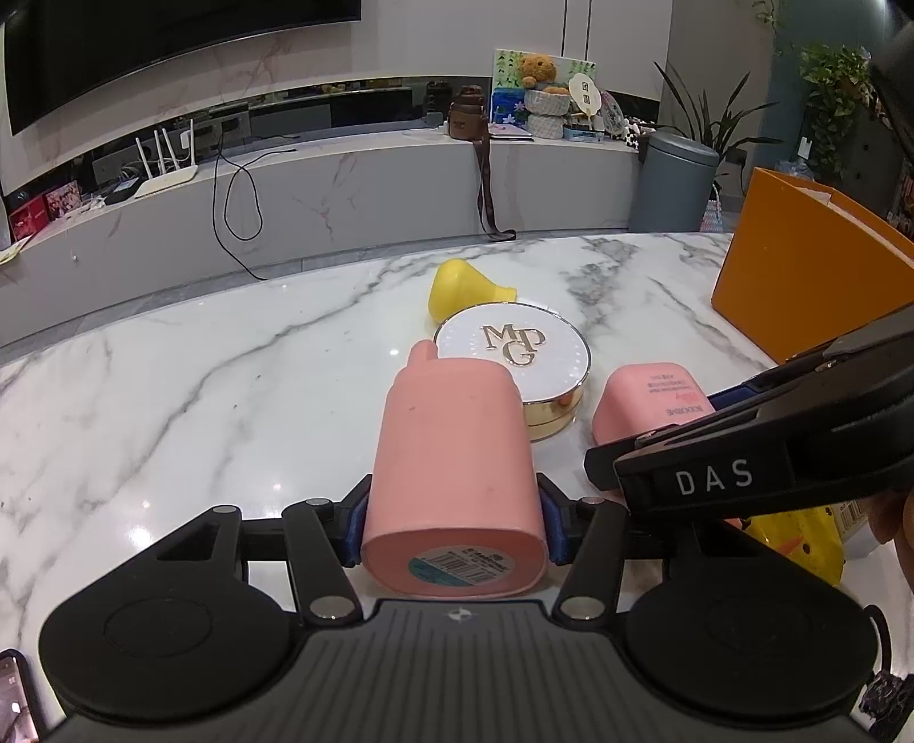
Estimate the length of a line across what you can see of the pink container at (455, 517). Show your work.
Actual size ≈ 4.7 cm
Opposite edges: (375, 461), (536, 485)
Size in pixels = √((536 − 375)² + (485 − 461)²) = 163 px
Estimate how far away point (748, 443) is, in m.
0.066
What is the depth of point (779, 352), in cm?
23.6
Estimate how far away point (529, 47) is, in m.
1.093
